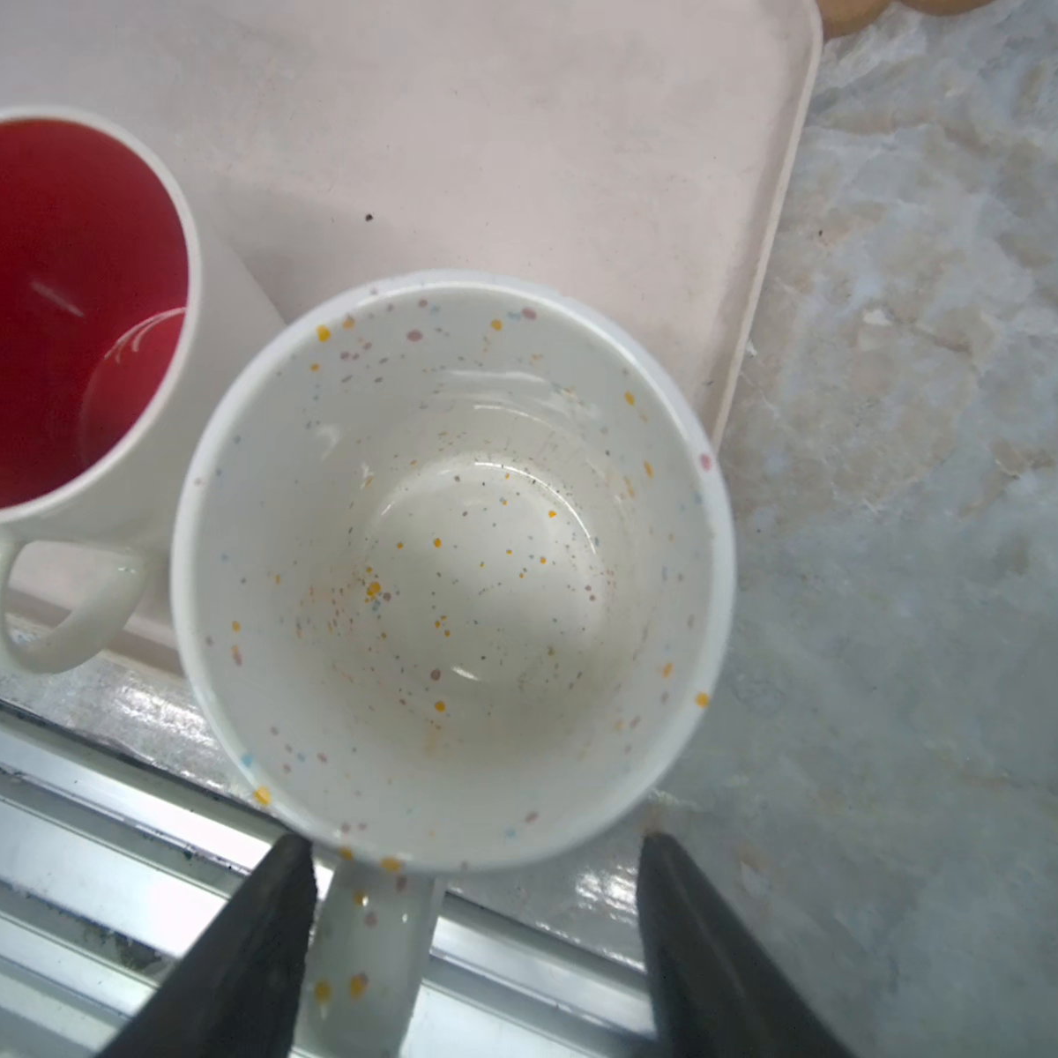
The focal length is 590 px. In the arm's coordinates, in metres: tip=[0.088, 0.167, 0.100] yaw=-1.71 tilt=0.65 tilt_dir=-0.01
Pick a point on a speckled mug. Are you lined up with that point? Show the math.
Speckled mug: pixel (452, 567)
Going straight down, the gripper lands at: (467, 867)
Gap right in the picture ≈ -0.013 m
Gap up in the picture ≈ 0.054 m
Picture right, in the arm's axes = (cos(yaw), sin(yaw)) = (cos(-1.71), sin(-1.71)) = (-0.139, -0.990)
Picture up, in the arm's axes = (-sin(yaw), cos(yaw)) = (0.990, -0.139)
Move = gap right × picture right + gap up × picture up = -0.013 × (-0.139, -0.990) + 0.054 × (0.990, -0.139) = (0.055, 0.005) m
Target = tip + move = (0.088, 0.167) + (0.055, 0.005) = (0.143, 0.172) m
Distance to move = √(0.055² + 0.005²) = 0.055 m
Lined up (within 0.02 m)? 0.055 ≥ 0.02, so no
